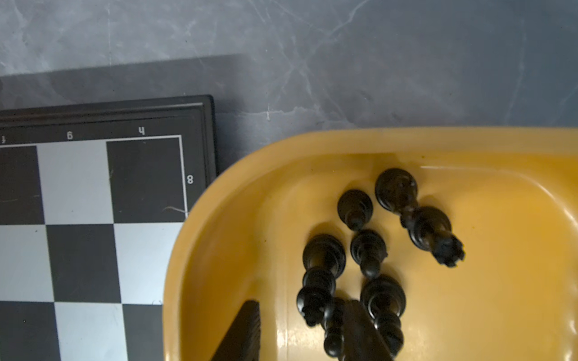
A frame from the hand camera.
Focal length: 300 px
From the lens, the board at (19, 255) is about 16 cm away.
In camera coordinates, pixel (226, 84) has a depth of 14 cm.
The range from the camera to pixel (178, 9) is 14 cm.
